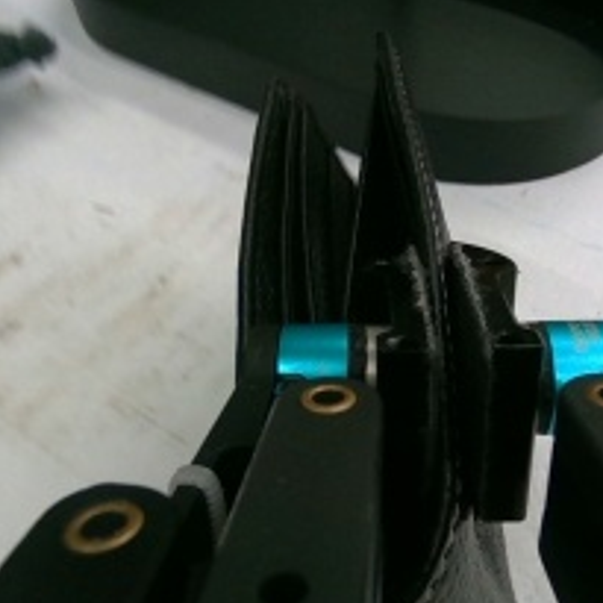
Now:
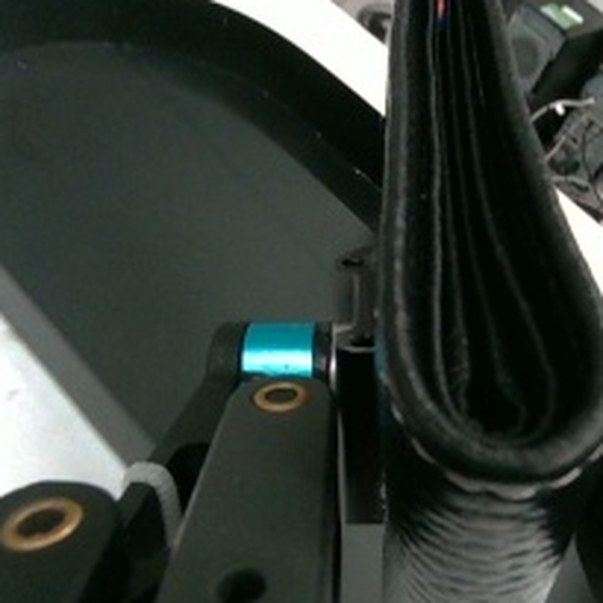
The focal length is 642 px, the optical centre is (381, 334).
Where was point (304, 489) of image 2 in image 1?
on the gripper
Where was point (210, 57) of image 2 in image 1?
out of view
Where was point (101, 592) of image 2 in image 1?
on the gripper
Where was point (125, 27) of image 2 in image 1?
out of view
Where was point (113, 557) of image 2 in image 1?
on the gripper
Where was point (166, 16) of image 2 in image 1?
out of view
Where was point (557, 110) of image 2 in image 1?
out of view
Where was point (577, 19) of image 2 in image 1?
out of view
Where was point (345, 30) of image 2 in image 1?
out of view
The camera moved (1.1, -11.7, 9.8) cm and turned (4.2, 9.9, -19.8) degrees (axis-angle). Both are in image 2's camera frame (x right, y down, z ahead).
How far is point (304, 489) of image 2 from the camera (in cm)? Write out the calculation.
In image 1: it moves with the camera, so can't triangulate
Depth ≈ 6.1 cm
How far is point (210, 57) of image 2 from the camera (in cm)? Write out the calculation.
In image 1: out of view, so can't triangulate
Depth ≈ 28.0 cm
